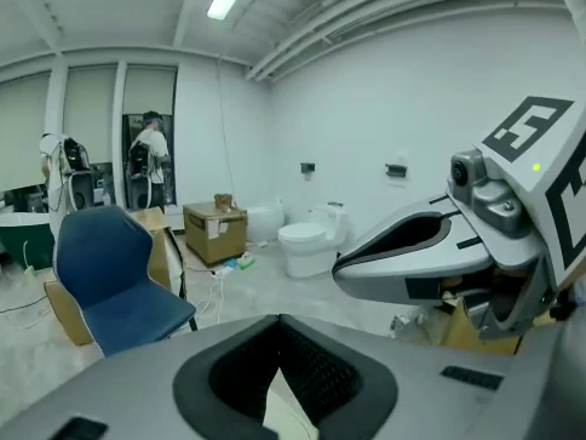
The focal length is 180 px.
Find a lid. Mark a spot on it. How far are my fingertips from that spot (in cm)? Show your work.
Where the fingertips would meet: at (289, 310), depth ≈ 11.0 cm
Lid: at (304, 232), depth ≈ 172.0 cm
Forward = object depth - fingertip depth = 172.0 - 11.0 = 161.0 cm
Right of the fingertips ≈ 24.9 cm
Down from the fingertips ≈ 0.5 cm
Distance = √(forward² + right² + down²) = √(161.0² + 24.9² + 0.5²) = 162.9 cm
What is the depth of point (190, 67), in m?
2.095
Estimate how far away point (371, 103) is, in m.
1.539
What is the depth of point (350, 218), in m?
1.986
